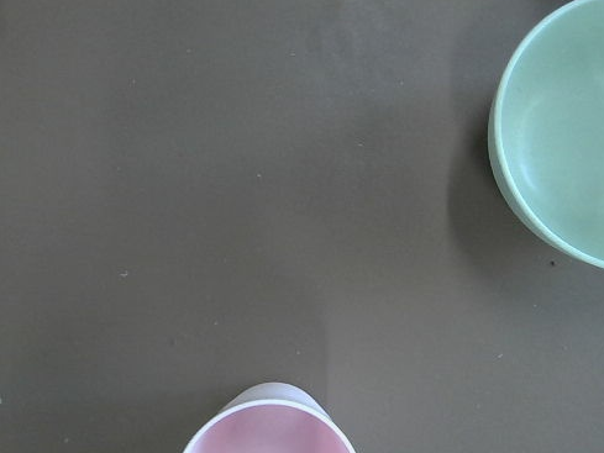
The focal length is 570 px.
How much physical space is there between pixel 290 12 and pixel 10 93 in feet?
0.54

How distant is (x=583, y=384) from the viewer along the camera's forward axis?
313mm

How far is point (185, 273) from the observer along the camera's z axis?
31.3 centimetres

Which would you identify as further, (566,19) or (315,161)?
(315,161)

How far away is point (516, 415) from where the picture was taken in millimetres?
311

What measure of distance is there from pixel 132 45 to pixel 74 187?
0.09m

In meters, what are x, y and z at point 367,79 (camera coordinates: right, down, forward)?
(0.037, -0.083, 0.322)

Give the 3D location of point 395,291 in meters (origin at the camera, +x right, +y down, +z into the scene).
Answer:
(0.052, 0.036, 0.315)

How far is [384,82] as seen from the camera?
0.32m

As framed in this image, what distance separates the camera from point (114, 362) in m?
0.31

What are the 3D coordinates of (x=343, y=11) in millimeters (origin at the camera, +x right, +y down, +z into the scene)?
(24, -122, 325)

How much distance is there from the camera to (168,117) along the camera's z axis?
319 mm

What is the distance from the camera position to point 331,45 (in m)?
0.32

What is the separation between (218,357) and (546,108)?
224 mm

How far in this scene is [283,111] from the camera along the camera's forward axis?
0.32 meters

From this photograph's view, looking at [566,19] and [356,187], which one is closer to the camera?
[566,19]

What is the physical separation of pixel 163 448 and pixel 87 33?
233mm

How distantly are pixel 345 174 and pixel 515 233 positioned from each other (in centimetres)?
10.0

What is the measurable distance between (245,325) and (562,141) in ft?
0.66

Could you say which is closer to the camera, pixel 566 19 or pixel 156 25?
pixel 566 19

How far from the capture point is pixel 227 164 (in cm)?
31.8
